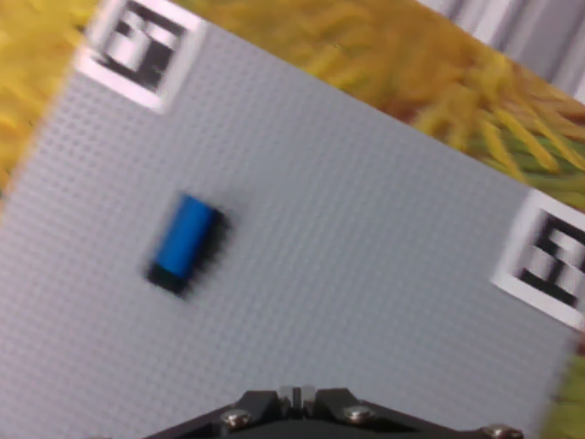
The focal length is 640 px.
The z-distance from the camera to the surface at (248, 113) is 44.0 cm.
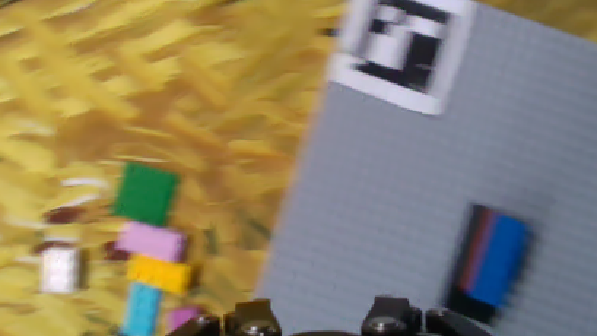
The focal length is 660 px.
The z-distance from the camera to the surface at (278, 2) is 37.9 cm.
